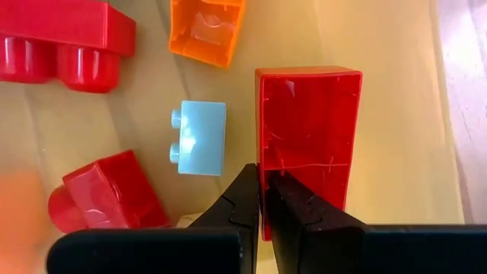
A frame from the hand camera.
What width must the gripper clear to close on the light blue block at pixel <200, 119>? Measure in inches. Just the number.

0.7

